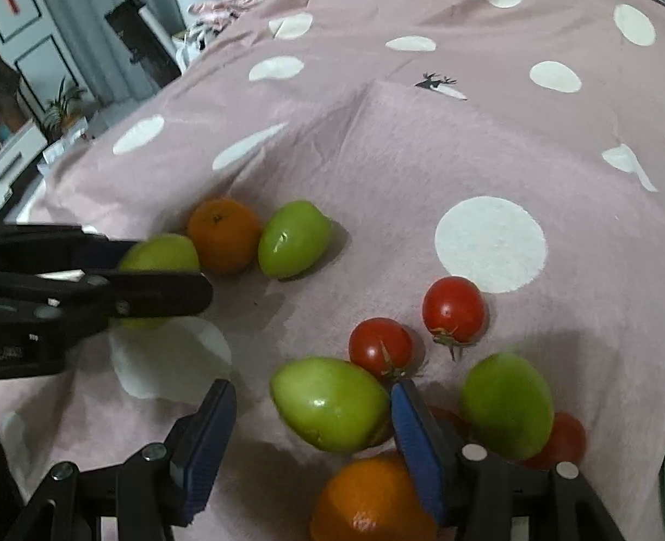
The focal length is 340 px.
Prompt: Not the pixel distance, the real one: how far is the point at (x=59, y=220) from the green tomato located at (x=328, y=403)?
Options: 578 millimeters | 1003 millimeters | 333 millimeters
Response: 333 millimeters

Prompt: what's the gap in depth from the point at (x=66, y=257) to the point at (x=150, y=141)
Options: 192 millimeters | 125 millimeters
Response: 192 millimeters

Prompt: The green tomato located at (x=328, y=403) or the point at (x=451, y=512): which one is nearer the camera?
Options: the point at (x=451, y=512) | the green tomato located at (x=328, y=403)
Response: the point at (x=451, y=512)

